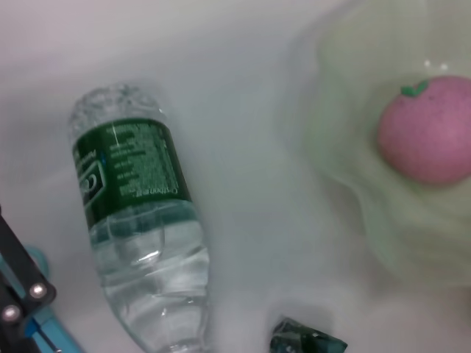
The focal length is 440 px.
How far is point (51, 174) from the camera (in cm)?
30.3
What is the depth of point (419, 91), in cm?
25.5
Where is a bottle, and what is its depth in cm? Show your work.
Pixel: (140, 229)
Endpoints: (89, 233), (196, 210)
Apparent size = sqrt((196 - 89)**2 + (233 - 210)**2) = 109 px
Physical size ~ 5.8 cm
Distance from the camera = focal length * physical size / apparent size = 440 * 5.8 / 109 = 23.4 cm
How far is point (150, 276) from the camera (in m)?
0.220
